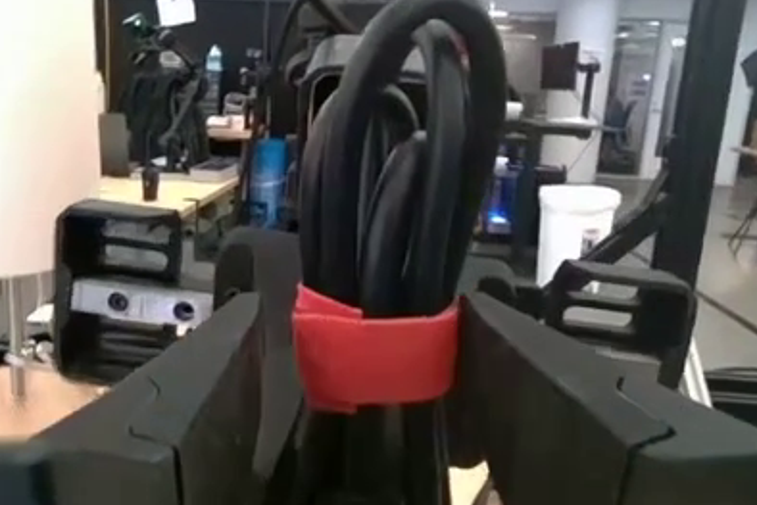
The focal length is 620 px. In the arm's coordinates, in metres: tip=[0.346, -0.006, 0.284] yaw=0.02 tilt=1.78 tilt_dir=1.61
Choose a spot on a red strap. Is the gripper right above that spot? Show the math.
Red strap: pixel (375, 352)
Where the gripper would land: (351, 482)
Gap right in the picture: about 0.001 m
Gap up in the picture: about -0.014 m (measured in the arm's xy plane; from this camera angle, the point appears above the landing spot)
Picture right, in the arm's axes = (cos(yaw), sin(yaw)) = (cos(0.02), sin(0.02)) = (1.000, 0.020)
Picture up, in the arm's axes = (-sin(yaw), cos(yaw)) = (-0.020, 1.000)
Move = gap right * picture right + gap up * picture up = 0.001 * (1.000, 0.020) + (-0.014) * (-0.020, 1.000) = (0.001, -0.014) m
Target = tip + move = (0.346, -0.006) + (0.001, -0.014) = (0.347, -0.020) m
Length of the move = sqrt(0.001^2 + (-0.014)^2) = 0.014 m
Lined up (within 0.02 m)? 0.014 < 0.02, so yes
